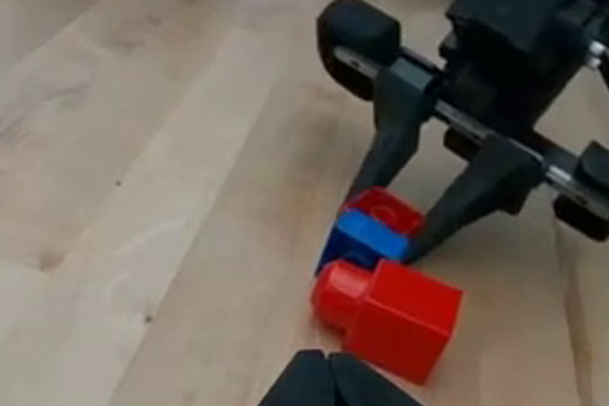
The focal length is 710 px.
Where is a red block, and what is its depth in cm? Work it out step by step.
Position in the image: (389, 306)
Opposite edges: (318, 283), (446, 340)
Size in the image = √((446 - 318)² + (340 - 283)²) = 140 px
Actual size ≈ 5.6 cm
Distance = focal length × actual size / size in the image = 710 × 5.6 / 140 = 28.4 cm
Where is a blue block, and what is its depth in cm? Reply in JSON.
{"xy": [365, 243], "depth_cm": 30.9}
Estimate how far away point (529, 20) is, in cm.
30.2
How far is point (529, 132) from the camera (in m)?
0.350
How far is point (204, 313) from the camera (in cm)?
29.7
